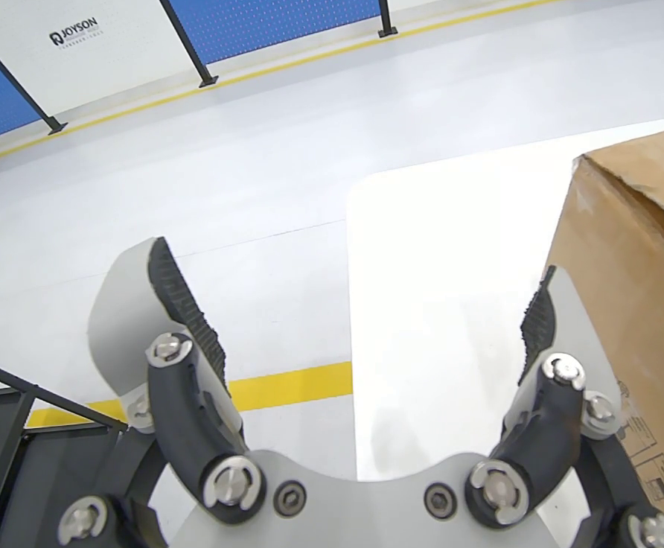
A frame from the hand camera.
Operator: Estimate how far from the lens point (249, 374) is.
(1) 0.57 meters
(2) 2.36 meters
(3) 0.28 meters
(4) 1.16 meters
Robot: 4
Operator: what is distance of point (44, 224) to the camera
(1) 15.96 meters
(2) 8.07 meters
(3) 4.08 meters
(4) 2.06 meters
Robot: 4
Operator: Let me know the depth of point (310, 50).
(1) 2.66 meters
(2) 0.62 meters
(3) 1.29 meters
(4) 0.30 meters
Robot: 1
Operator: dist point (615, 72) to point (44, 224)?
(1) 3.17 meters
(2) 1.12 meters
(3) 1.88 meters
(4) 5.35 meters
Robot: 1
